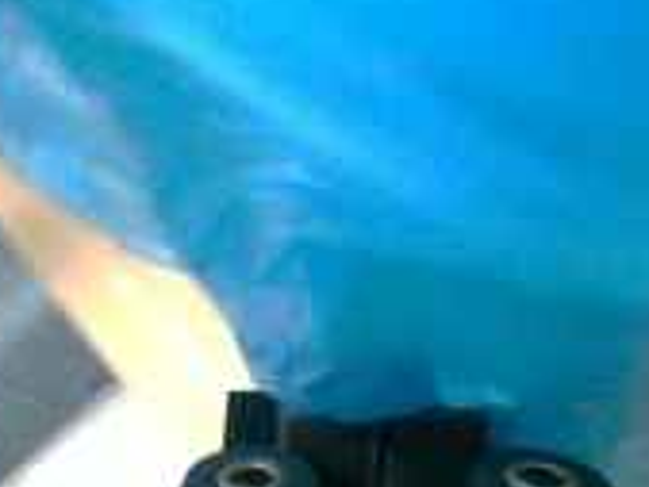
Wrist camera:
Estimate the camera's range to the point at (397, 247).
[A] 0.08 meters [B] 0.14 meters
A
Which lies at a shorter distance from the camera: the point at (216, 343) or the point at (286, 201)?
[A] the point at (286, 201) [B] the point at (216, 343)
A
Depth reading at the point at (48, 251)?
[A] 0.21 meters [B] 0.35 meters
B
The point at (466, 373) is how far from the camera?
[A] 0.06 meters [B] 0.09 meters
B
